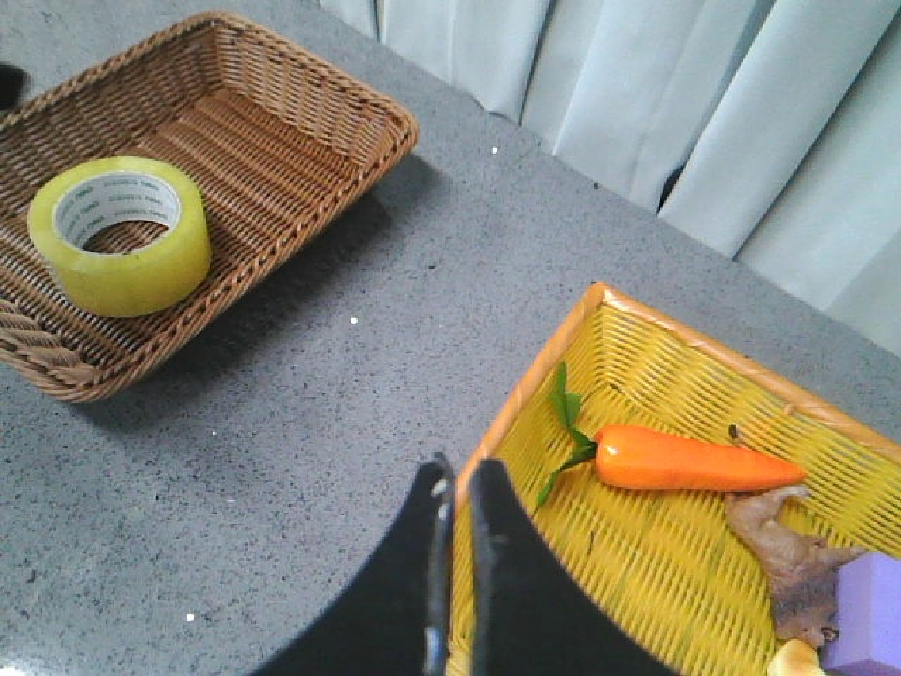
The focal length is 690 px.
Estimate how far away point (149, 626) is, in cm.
38.8
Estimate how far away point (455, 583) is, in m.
0.095
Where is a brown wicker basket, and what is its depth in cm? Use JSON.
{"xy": [283, 140], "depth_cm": 60.7}
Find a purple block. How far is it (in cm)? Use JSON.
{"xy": [865, 648], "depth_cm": 37.3}
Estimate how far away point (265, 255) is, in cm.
46.3
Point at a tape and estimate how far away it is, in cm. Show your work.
Pixel: (102, 193)
Edge pixels: (104, 158), (133, 316)
Span in the image = √((133 - 104)² + (316 - 158)²) = 161 px
Physical span ≈ 11.9 cm
Distance = focal length × physical span / span in the image = 690 × 11.9 / 161 = 51.0 cm
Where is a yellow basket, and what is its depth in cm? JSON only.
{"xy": [658, 559], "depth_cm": 43.8}
